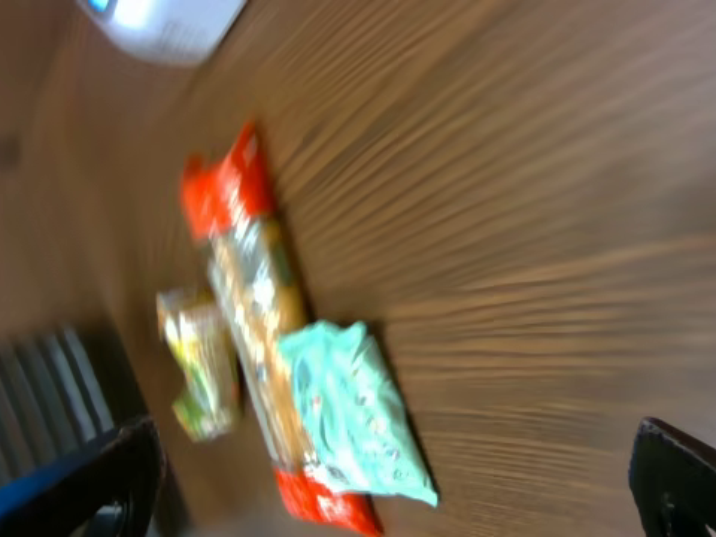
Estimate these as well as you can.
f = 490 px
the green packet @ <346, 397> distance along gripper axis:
17.4 centimeters
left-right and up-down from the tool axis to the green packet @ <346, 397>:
3.1 centimeters left and 13.3 centimeters down
